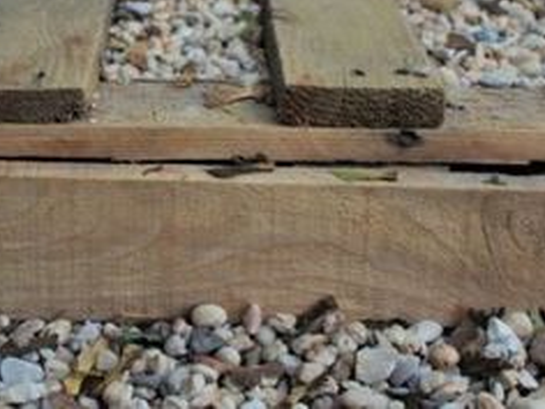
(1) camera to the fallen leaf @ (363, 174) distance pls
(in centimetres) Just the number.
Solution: 121.9
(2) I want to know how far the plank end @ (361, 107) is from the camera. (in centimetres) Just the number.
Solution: 122.8
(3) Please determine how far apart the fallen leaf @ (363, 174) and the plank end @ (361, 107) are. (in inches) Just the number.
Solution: 1.6
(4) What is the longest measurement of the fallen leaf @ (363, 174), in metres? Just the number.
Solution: 0.041
